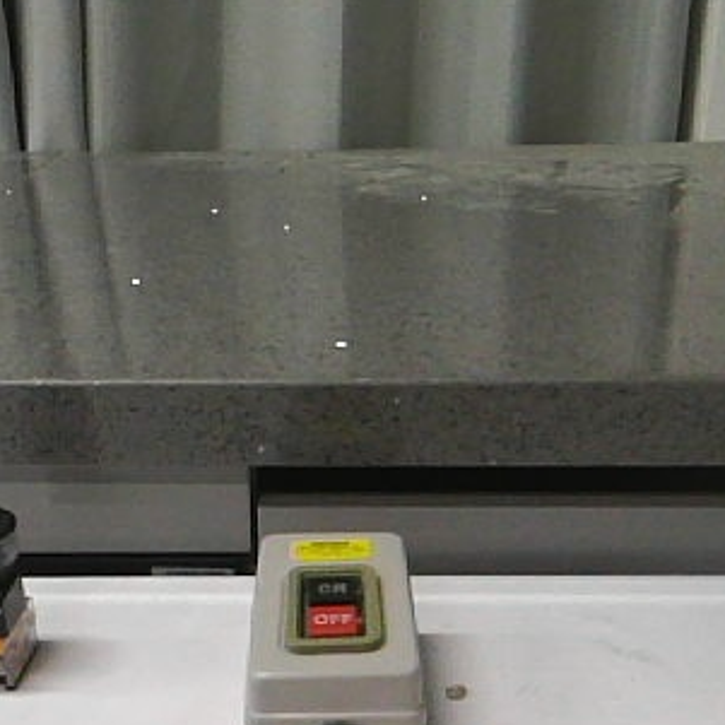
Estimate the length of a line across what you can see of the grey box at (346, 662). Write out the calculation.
Real size ≈ 5.6 cm
Edge pixels: (249, 662), (422, 662)
Size in the image = 422 - 249 = 173 px
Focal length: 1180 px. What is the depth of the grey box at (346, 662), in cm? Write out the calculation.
Depth = focal length × real size / size in the image = 1180 × 5.6 / 173 = 38.2 cm
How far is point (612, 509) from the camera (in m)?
0.523
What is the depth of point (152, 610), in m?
0.512
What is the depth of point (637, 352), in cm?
51.8
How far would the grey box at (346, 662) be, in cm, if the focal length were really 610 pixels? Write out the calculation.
Depth = focal length × real size / size in the image = 610 × 5.6 / 173 = 19.7 cm
